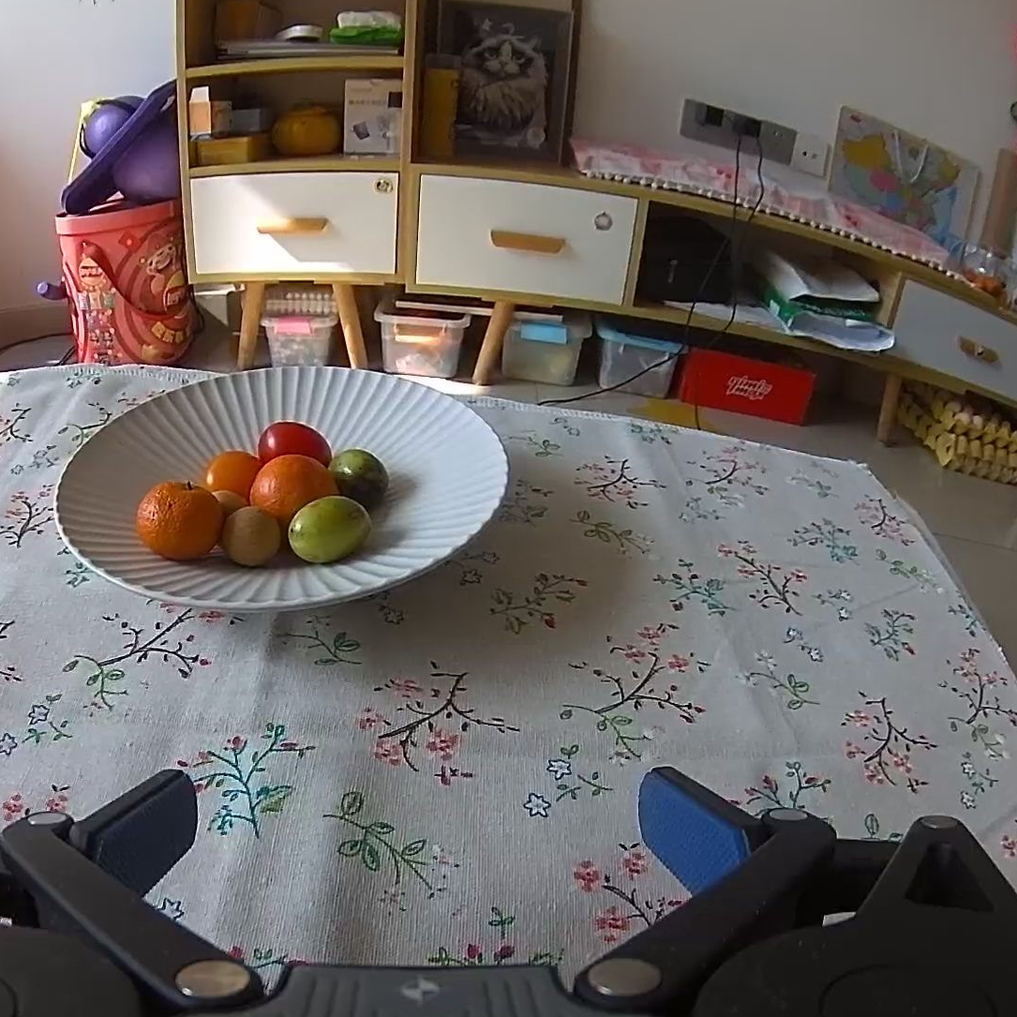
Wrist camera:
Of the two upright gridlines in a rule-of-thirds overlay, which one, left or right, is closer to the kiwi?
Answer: left
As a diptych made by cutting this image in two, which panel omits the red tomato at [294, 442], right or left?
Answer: right
